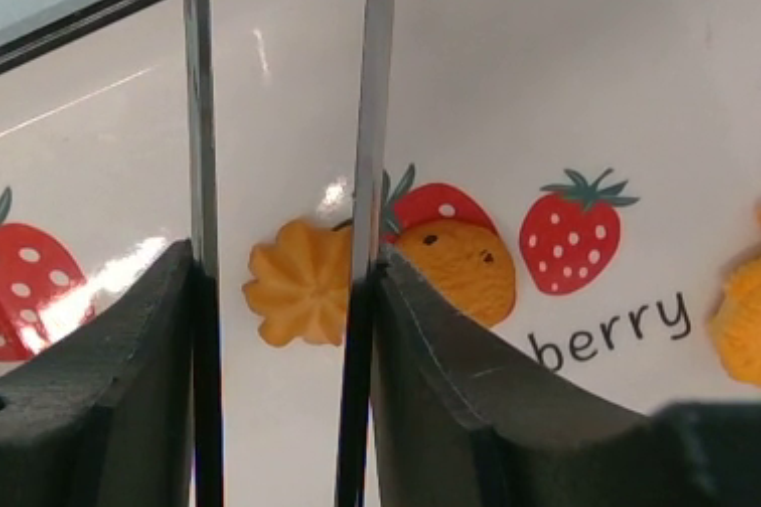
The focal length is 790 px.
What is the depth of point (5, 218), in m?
0.25
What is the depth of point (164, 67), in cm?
24.0
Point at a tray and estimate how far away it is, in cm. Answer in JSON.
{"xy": [687, 17], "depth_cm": 23.5}
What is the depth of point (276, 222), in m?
0.25
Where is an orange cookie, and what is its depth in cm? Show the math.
Pixel: (464, 258)
Opposite edges: (428, 223), (512, 307)
Apparent size = sqrt((512 - 428)^2 + (307 - 223)^2) = 119 px
Actual size: about 3.9 cm
Depth = focal length * actual size / apparent size = 790 * 3.9 / 119 = 25.9 cm
